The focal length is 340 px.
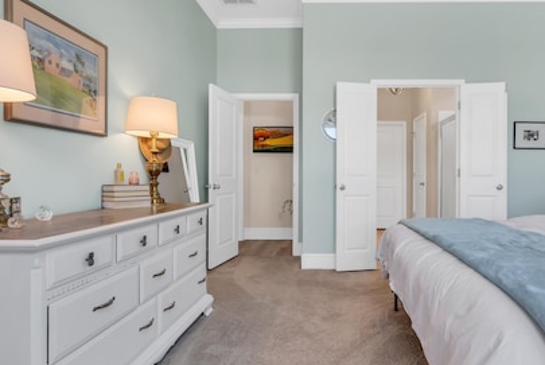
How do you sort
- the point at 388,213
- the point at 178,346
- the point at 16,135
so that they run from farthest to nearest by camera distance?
the point at 388,213 > the point at 178,346 > the point at 16,135

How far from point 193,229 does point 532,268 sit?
1920 millimetres

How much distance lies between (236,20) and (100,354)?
394 centimetres

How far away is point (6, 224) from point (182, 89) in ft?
7.49

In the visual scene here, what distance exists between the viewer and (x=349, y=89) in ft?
11.6

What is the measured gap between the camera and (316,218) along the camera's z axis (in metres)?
3.76

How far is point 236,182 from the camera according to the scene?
4.36 meters

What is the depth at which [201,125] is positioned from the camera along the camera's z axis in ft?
13.4

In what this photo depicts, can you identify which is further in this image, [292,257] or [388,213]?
[388,213]

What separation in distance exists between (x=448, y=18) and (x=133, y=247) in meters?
3.77

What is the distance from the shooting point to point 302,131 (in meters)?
4.01

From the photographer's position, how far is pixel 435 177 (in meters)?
4.89

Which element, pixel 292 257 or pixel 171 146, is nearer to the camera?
pixel 171 146

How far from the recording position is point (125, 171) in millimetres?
2575

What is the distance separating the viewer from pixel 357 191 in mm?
3583

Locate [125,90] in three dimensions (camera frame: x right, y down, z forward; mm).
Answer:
(-1019, -657, 2597)

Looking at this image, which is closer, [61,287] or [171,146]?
[61,287]

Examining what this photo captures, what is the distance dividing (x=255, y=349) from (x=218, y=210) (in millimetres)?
2054

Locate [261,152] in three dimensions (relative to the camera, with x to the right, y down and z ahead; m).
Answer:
(-0.13, -0.50, 5.75)

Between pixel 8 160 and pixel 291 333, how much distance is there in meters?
1.76

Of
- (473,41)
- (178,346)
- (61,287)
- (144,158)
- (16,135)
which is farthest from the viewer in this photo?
(473,41)

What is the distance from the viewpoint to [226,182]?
4.09 meters

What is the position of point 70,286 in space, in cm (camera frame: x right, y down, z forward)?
(-71, 37, 134)
